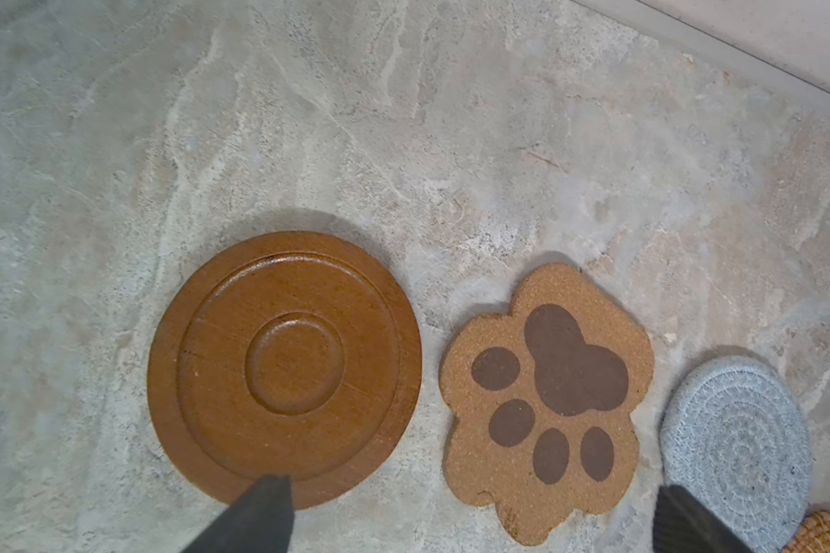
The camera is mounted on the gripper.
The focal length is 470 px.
depth of the coasters at pixel (283, 368) (centimeters):
20
the coasters at pixel (283, 368) lateral offset from jaws (centimeters; count right as positive):
-8
